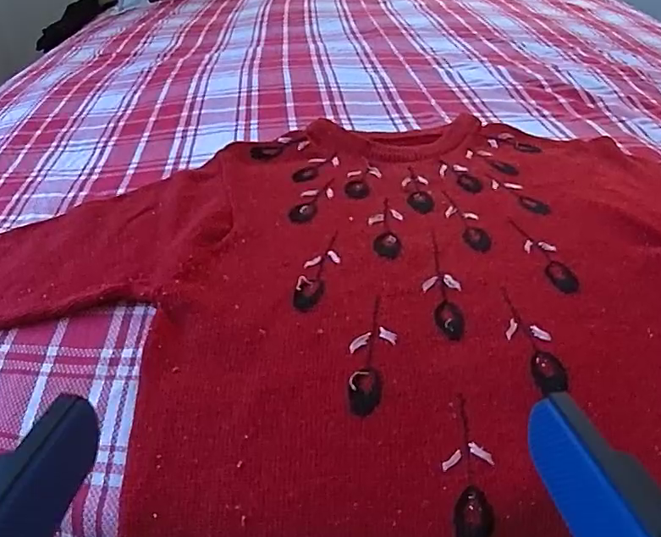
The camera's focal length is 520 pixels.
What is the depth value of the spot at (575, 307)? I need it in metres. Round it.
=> 0.29 m or so.
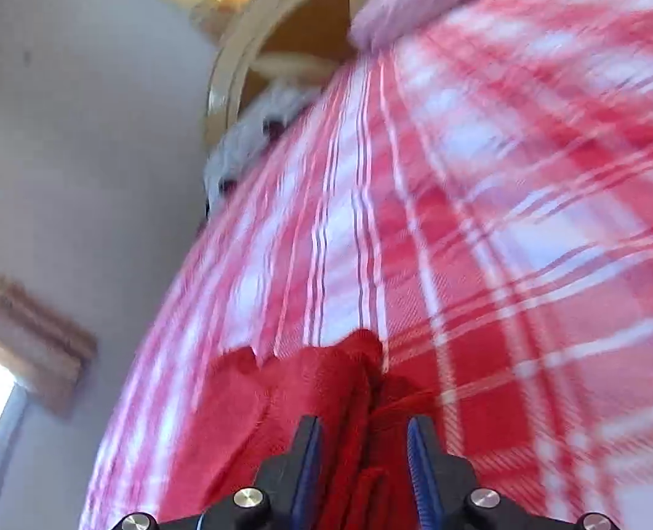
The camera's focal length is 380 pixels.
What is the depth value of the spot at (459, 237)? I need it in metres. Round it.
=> 0.24 m or so.
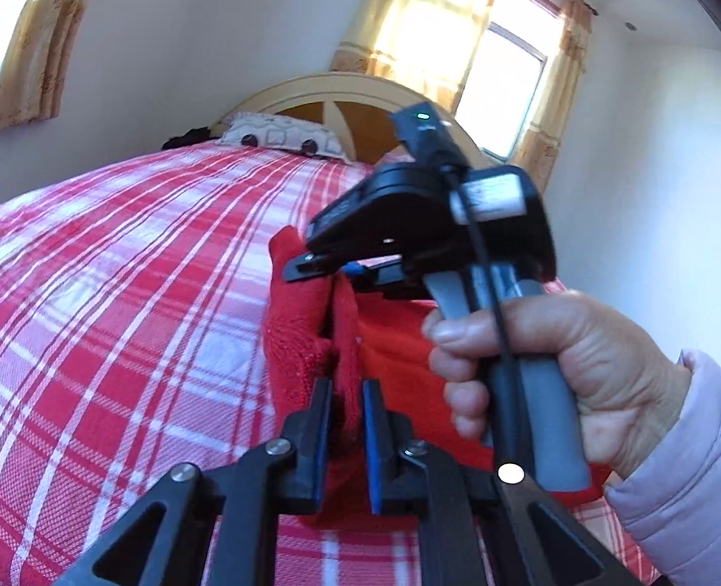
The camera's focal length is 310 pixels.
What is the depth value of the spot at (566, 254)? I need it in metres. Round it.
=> 1.95 m or so.
